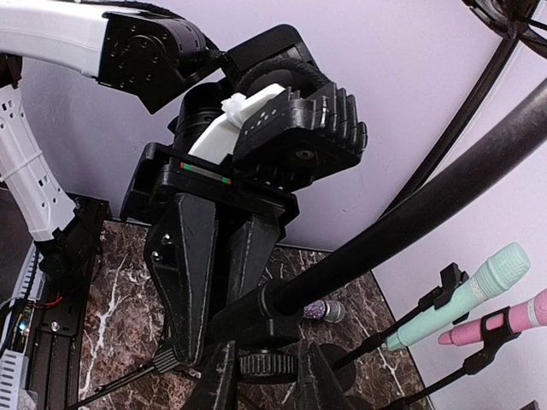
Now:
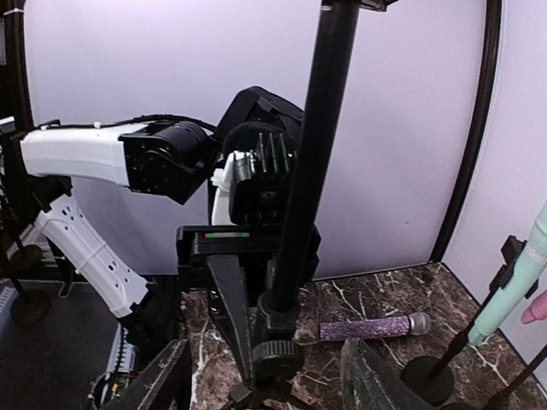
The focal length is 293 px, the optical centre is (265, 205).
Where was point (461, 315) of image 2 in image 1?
[371, 313]
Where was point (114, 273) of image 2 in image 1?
[42, 190]
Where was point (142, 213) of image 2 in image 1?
[84, 126]
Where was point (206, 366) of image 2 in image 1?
[117, 309]
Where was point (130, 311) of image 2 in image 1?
[51, 237]
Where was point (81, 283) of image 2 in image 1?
[2, 189]
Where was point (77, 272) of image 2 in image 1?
[2, 179]
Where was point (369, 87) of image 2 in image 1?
[360, 73]
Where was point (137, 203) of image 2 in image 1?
[82, 112]
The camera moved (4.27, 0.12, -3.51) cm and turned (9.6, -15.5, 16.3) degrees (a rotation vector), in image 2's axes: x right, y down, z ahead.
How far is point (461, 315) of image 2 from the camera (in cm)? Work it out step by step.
Same point in image 1: (371, 313)
Lens distortion: too large to triangulate
Depth ≈ 55.1 cm
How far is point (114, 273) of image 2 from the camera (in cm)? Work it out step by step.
Same point in image 1: (42, 190)
Lens distortion: too large to triangulate
Depth ≈ 37.0 cm
